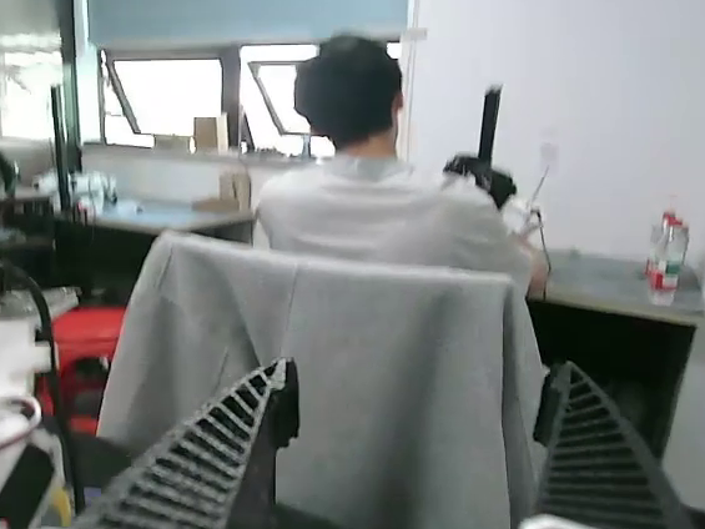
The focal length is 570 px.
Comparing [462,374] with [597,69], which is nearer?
[462,374]

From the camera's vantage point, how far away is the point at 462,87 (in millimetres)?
1784

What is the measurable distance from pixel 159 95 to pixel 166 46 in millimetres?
189

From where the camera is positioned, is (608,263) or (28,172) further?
(28,172)

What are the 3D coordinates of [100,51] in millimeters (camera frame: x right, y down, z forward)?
(-1054, -889, 2367)

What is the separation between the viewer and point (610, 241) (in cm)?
165.6

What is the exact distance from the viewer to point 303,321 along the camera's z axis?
69.5cm

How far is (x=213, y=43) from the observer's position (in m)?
2.12

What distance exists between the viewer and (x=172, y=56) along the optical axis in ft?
7.22

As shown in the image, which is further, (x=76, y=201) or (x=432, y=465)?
(x=76, y=201)

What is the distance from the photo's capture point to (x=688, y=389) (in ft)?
4.92

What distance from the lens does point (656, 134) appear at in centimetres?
155.9

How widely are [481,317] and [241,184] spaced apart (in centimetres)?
156.0

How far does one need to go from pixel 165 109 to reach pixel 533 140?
4.645 feet

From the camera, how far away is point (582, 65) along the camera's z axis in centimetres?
162.0

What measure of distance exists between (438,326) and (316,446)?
21.8 centimetres

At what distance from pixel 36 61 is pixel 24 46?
0.07m

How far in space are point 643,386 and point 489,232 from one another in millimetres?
931

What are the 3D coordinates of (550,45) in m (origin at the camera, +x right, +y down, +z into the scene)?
(0.571, -0.630, 1.651)

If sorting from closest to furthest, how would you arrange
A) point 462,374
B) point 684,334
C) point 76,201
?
1. point 462,374
2. point 684,334
3. point 76,201

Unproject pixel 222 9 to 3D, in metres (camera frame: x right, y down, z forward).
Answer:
(-0.474, -0.932, 2.076)

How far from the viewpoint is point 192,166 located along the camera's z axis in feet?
7.14

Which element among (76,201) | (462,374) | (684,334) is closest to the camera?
(462,374)
